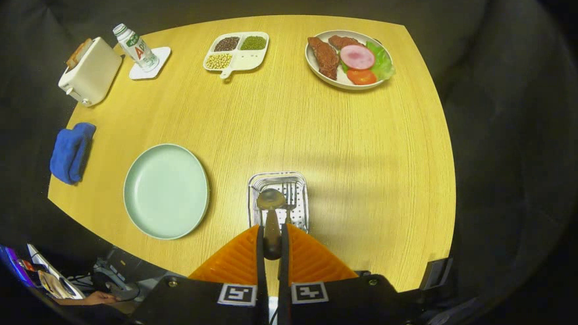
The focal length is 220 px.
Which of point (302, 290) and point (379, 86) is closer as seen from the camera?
point (302, 290)

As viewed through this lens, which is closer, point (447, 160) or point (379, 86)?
point (447, 160)

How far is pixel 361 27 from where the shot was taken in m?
0.479

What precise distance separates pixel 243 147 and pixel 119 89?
49.1 cm

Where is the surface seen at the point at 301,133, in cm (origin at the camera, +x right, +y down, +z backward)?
(2.4, -6.0, -38.3)

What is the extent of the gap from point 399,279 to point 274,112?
0.427 metres

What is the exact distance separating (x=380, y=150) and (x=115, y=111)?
0.664m

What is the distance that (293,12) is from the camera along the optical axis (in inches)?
20.03

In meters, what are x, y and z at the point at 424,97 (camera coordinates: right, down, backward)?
(0.299, -0.152, -0.383)

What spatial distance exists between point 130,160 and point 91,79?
34.7cm

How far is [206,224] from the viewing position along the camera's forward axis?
0.341 meters

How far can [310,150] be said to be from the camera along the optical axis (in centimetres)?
37.0

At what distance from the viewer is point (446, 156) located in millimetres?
336

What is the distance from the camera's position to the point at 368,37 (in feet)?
1.355

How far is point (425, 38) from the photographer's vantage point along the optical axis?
0.489 metres

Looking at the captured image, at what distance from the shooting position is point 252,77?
0.443m

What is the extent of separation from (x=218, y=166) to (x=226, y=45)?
37.3cm

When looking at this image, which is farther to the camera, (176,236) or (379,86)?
(379,86)

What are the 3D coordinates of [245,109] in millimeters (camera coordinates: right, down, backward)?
(-86, -121, -414)

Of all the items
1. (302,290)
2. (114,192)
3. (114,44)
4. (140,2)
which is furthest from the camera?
(114,44)

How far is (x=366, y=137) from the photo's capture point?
36.7 centimetres

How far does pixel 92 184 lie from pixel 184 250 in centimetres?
33.7

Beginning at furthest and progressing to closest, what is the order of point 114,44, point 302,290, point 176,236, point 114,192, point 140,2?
point 114,44 > point 140,2 > point 114,192 > point 176,236 > point 302,290
